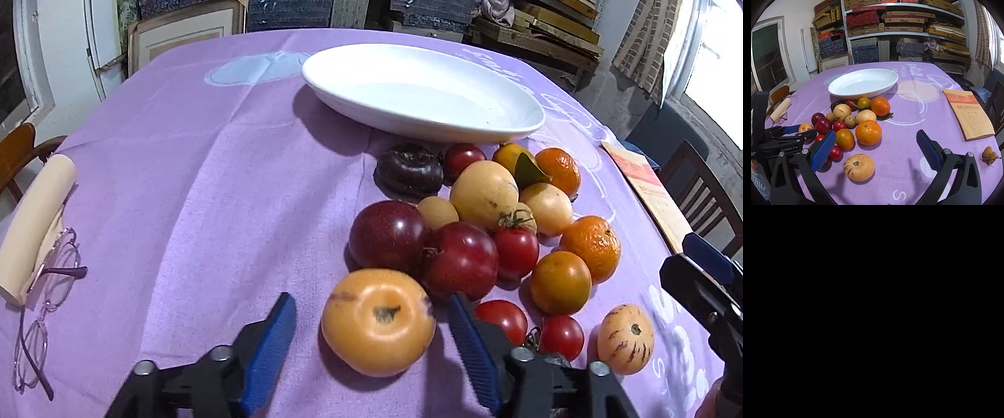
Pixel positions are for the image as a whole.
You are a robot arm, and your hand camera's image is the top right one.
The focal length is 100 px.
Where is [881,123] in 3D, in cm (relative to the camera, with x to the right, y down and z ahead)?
(1.3, 4.4, 21.8)

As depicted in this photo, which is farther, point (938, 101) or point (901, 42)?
point (901, 42)

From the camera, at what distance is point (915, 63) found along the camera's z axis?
0.625 meters

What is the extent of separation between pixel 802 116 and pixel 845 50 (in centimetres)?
142.8

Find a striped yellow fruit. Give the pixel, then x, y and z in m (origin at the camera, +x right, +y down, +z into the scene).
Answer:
[859, 167], at (-0.023, 0.088, 0.112)

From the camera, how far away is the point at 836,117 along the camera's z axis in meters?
0.201

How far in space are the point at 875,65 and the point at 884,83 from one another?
327mm

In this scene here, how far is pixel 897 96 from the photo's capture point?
0.294 m

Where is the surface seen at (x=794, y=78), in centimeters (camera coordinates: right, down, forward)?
(-121.2, -36.8, 102.6)

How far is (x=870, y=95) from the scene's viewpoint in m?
0.254

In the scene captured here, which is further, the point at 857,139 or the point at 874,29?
the point at 874,29

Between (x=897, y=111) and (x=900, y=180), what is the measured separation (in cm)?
16.3

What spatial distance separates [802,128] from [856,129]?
132 millimetres

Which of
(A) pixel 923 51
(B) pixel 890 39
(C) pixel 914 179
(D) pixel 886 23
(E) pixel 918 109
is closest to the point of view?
(C) pixel 914 179

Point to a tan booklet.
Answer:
[967,113]

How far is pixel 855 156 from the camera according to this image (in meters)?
0.130

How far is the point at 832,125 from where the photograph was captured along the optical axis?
0.728 ft

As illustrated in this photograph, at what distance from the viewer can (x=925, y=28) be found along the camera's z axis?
93.6cm

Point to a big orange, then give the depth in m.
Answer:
(868,132), 0.155 m

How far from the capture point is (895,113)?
9.29 inches
